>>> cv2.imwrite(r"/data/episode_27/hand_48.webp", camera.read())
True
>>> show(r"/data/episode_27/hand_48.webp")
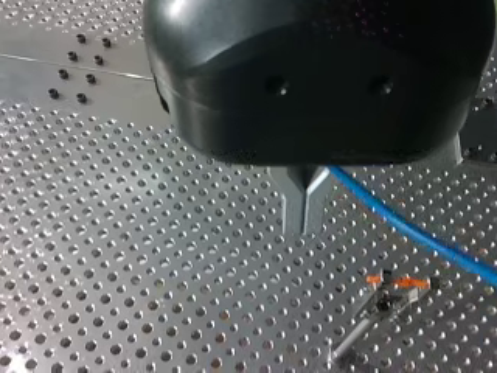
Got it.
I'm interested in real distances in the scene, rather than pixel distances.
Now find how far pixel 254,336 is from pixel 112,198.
About 188mm apart.

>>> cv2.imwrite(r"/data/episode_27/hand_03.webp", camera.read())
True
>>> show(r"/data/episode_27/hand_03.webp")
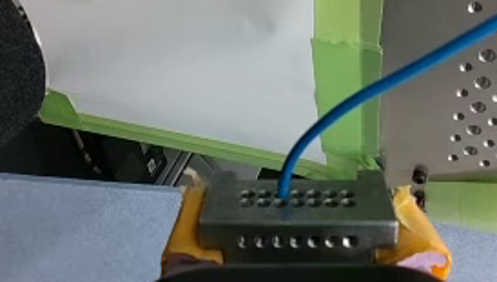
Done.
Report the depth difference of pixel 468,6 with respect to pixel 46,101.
Approximately -242mm.

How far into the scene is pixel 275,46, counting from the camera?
Somewhere near 346mm.

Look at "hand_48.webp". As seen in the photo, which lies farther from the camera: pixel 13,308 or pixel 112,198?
Pixel 112,198.

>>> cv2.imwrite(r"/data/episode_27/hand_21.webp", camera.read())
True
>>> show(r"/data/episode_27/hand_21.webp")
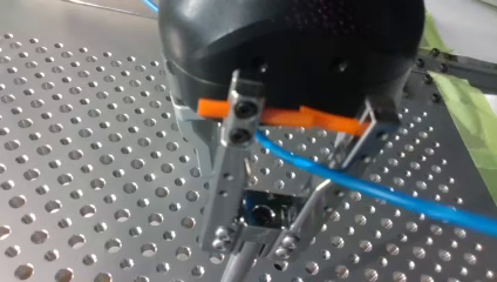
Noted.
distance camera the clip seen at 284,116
About 68mm from the camera.

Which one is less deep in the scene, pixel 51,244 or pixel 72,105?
That would be pixel 51,244.

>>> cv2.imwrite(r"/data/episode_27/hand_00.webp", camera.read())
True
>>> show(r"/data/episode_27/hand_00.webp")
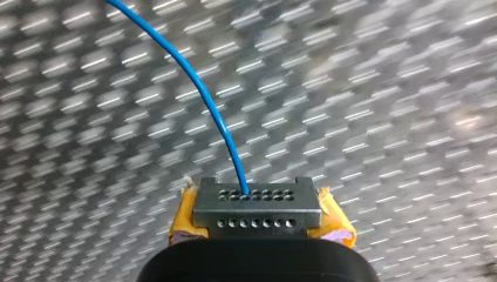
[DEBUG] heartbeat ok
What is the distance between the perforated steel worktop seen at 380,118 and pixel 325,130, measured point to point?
Straight line: 26mm.

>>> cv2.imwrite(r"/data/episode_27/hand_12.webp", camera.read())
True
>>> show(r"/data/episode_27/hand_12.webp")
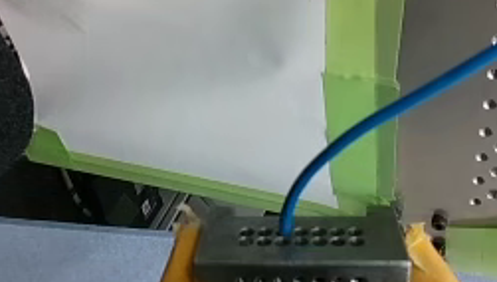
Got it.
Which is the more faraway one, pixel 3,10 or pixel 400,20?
The farther one is pixel 3,10.

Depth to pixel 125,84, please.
About 425mm from the camera.

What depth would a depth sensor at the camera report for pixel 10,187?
The depth is 760mm.

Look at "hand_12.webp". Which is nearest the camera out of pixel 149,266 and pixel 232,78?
Pixel 232,78, it seems.

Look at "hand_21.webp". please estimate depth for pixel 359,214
I'd estimate 257mm.

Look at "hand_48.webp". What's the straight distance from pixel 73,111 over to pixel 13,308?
My estimate is 214mm.

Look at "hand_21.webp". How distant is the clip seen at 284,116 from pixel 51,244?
Close to 186mm.

